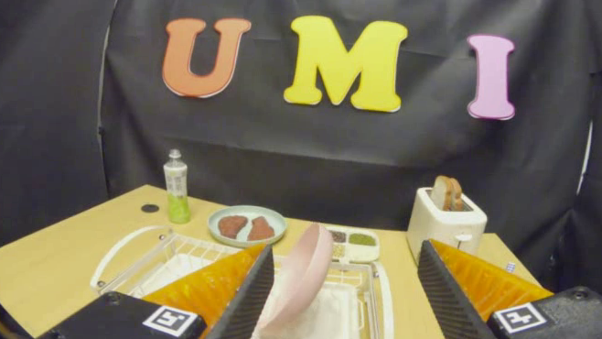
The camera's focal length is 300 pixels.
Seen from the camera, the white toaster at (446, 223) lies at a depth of fifty-one centimetres.
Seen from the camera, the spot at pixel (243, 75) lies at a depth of eighty-four centimetres.
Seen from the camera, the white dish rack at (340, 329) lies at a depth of forty centimetres.
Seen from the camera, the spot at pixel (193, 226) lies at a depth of seventy-three centimetres.
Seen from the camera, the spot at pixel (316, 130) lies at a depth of eighty-four centimetres.
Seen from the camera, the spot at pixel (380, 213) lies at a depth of eighty-six centimetres.
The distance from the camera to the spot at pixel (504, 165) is seventy-six centimetres.
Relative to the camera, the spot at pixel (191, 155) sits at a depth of ninety-two centimetres.
